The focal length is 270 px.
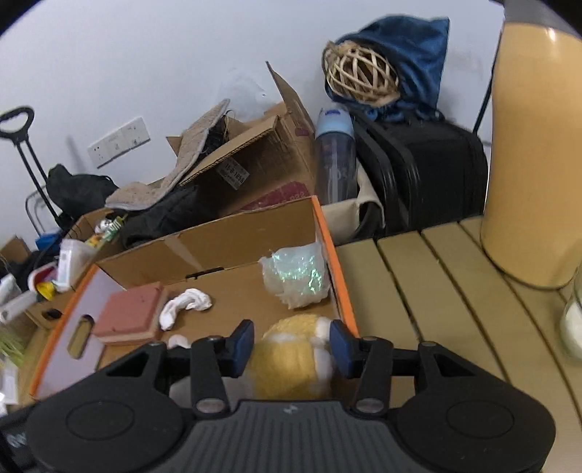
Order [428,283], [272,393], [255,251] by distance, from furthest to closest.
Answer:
1. [255,251]
2. [428,283]
3. [272,393]

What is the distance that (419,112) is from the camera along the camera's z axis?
52.5cm

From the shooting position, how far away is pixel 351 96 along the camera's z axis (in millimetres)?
573

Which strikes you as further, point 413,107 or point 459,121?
point 459,121

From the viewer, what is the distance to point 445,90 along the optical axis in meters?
0.663

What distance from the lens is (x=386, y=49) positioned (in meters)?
0.461

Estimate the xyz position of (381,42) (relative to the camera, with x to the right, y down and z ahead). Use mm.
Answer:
(210, -521, 456)

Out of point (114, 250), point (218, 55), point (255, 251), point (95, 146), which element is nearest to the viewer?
point (255, 251)

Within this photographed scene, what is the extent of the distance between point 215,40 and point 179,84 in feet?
0.573

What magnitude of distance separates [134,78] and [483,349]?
101.3 cm

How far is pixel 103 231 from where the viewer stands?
1.619 feet

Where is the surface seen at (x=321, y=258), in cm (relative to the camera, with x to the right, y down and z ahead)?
(2.5, -0.4, 23.6)

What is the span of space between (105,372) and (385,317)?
0.730 ft

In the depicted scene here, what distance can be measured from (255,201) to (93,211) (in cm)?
45.5

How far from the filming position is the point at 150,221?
36.1 centimetres

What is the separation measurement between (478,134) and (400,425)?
1.091 m

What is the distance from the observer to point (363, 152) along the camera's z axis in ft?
1.274

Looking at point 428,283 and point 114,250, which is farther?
point 114,250

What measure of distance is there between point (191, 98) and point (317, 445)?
87.9cm

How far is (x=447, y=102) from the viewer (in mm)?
689

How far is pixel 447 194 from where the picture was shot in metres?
0.480

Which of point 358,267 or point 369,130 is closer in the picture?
point 358,267

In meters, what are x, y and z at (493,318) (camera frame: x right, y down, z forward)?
(0.183, 0.051, 0.193)
